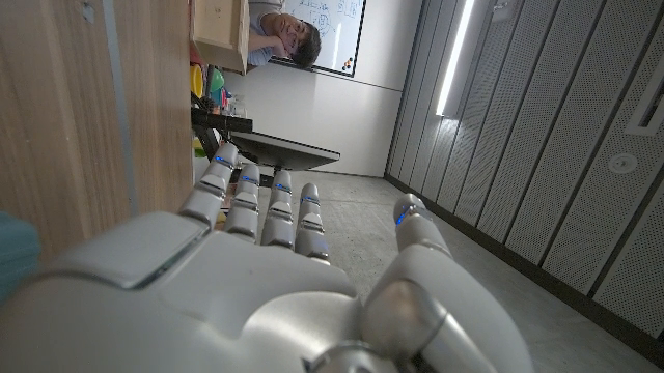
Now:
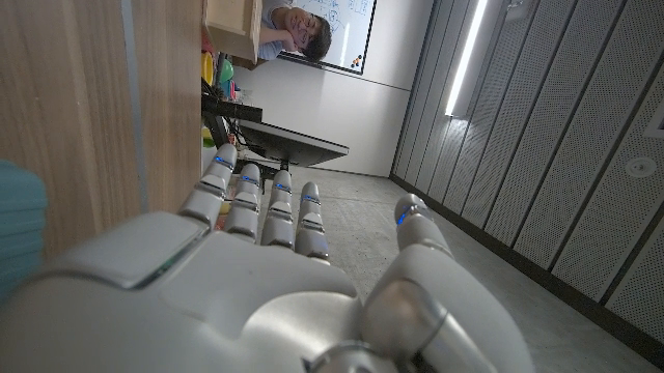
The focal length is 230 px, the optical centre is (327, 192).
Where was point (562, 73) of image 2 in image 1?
[547, 72]
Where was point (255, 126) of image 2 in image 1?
[247, 136]
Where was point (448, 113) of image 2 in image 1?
[439, 113]
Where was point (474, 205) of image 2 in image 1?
[466, 204]
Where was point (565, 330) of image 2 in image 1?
[555, 323]
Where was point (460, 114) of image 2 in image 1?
[450, 114]
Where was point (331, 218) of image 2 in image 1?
[326, 221]
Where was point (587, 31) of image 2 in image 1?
[569, 32]
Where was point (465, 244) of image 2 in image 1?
[458, 241]
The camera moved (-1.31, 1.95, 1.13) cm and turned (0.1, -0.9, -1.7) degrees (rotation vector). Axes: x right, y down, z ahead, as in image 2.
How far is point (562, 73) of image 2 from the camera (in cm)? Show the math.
Same point in image 1: (547, 72)
Lens distortion: small, but non-square pixels can throw off triangulation
Depth by eye: about 115.0 cm
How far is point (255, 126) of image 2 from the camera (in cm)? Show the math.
Same point in image 1: (247, 136)
Lens distortion: small
With the camera's turn undone = (247, 136) rotated by (-0.1, 0.9, 1.7) degrees = (253, 134)
Parallax in y = 134 - 126 = 8 px, too small to triangulate
Depth by eye: about 72.3 cm
